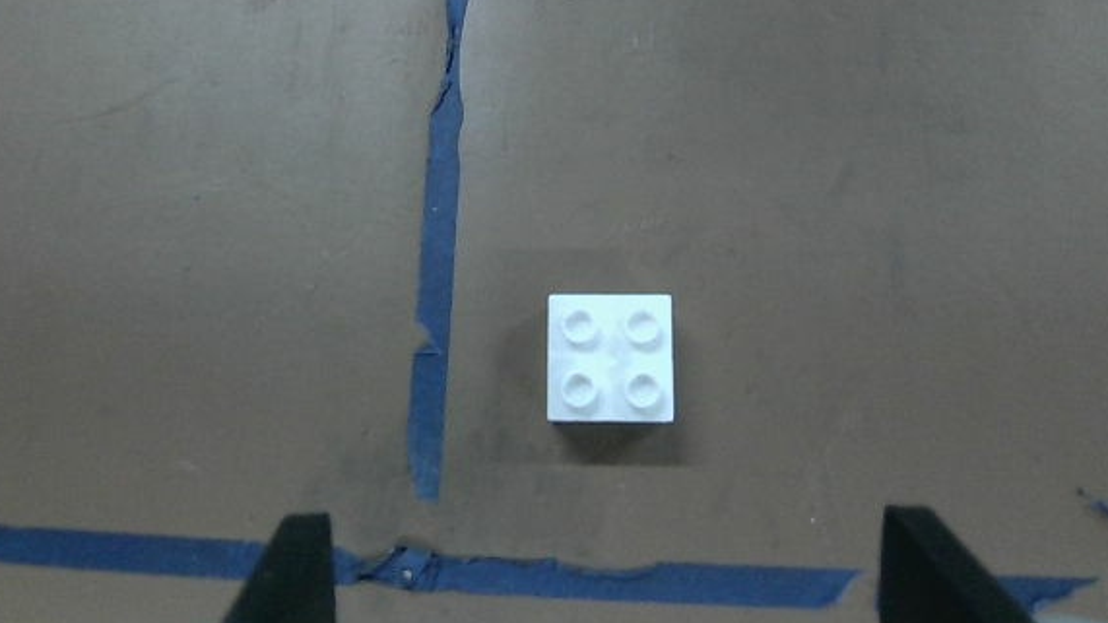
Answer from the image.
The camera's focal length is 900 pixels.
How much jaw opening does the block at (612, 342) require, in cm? 3 centimeters
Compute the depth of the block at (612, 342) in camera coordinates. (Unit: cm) 23 centimeters
